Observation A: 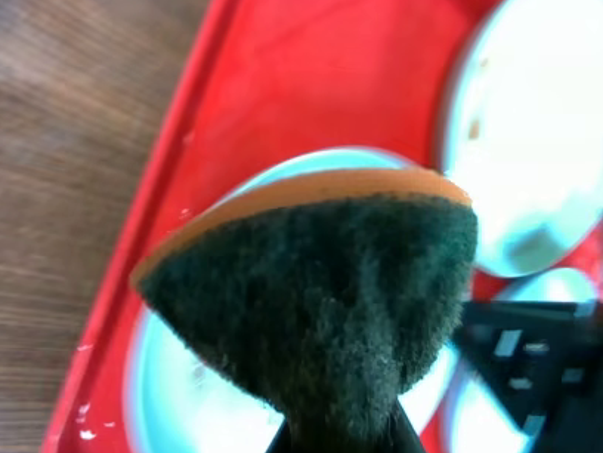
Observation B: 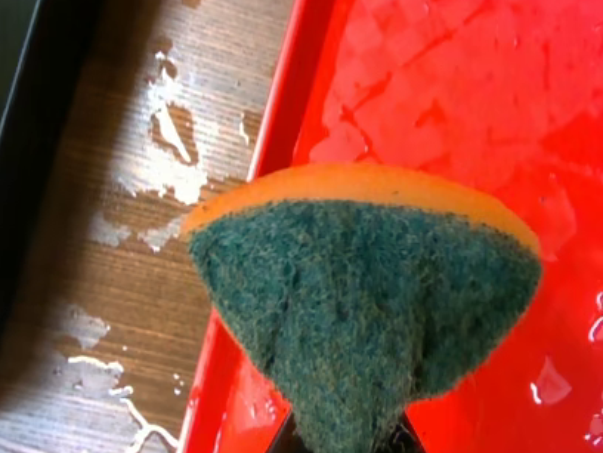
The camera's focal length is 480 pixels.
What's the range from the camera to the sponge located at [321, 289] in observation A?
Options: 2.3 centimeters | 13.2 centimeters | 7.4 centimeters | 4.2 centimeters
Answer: 7.4 centimeters
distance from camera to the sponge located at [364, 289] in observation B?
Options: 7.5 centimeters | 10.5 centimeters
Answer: 7.5 centimeters
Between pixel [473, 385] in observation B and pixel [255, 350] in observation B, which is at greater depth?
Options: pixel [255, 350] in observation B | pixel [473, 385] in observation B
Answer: pixel [473, 385] in observation B
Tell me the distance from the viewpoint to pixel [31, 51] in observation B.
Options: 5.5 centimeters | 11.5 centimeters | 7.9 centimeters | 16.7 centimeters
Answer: 16.7 centimeters
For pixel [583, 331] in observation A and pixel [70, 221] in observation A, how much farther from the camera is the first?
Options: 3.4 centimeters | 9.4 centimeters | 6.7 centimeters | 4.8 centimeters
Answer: 3.4 centimeters
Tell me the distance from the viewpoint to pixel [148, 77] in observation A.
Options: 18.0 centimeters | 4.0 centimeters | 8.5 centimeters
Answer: 18.0 centimeters
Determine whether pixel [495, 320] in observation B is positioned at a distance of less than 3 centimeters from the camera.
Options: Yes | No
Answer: No
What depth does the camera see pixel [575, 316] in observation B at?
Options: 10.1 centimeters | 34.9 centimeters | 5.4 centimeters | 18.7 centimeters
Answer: 18.7 centimeters
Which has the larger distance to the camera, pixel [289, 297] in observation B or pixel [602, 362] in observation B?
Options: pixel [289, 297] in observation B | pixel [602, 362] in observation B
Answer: pixel [602, 362] in observation B
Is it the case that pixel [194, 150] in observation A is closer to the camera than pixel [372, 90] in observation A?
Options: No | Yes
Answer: Yes
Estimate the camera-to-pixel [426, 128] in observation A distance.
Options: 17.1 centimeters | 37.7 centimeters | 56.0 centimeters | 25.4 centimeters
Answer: 25.4 centimeters
